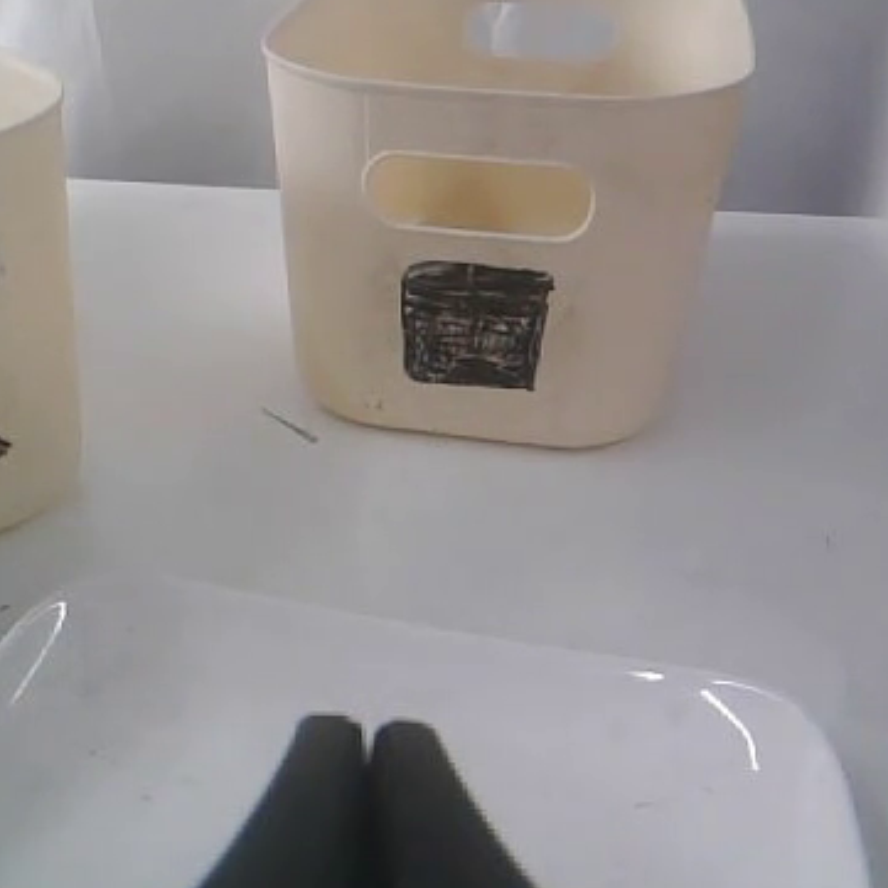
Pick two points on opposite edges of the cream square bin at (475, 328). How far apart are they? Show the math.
Actual span: about 16.7 cm
Edge pixels: (283, 192), (713, 202)
Apparent span = sqrt((713 - 283)^2 + (202 - 192)^2) = 430 px
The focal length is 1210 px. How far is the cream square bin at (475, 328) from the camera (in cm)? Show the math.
Distance = focal length * actual span / apparent span = 1210 * 16.7 / 430 = 47.0 cm
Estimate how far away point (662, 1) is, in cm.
61.3
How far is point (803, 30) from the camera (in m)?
0.73
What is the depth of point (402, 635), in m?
0.42
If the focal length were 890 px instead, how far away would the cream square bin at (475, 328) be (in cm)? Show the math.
Distance = focal length * actual span / apparent span = 890 * 16.7 / 430 = 34.6 cm
